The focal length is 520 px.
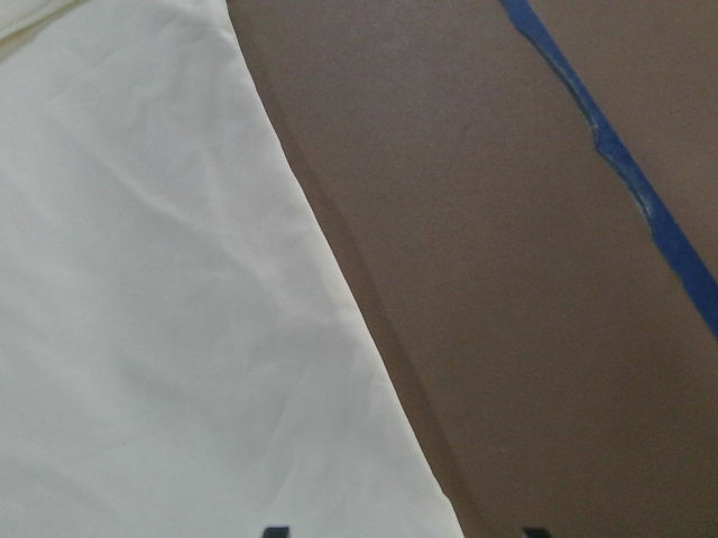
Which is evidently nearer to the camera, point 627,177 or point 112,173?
point 627,177

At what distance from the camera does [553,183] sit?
0.199 metres

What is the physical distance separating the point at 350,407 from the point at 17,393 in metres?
0.160

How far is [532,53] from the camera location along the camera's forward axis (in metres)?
0.213

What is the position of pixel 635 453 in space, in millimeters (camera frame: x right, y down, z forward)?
(92, 62, 173)

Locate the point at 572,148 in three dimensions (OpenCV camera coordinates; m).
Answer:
(0.082, -0.046, 0.200)

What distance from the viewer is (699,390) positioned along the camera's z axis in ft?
0.564

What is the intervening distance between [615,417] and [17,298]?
26.6 centimetres

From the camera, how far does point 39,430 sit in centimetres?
23.0

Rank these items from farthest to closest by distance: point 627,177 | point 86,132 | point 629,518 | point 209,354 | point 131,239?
1. point 86,132
2. point 131,239
3. point 209,354
4. point 627,177
5. point 629,518

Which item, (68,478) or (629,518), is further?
(68,478)

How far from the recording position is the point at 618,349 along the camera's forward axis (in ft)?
0.593

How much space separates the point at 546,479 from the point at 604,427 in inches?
1.04

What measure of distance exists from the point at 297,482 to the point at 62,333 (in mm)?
132

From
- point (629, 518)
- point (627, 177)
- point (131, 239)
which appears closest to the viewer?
point (629, 518)

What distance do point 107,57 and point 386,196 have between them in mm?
174

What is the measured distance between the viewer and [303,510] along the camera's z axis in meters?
0.193

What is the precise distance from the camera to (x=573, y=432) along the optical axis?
0.179 metres

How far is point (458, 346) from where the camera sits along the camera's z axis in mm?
195

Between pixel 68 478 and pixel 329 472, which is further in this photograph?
pixel 68 478

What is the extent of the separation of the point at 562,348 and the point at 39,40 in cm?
31.3

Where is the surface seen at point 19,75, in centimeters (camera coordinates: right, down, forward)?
(-18.8, -10.6, 28.5)

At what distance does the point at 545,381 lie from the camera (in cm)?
18.5
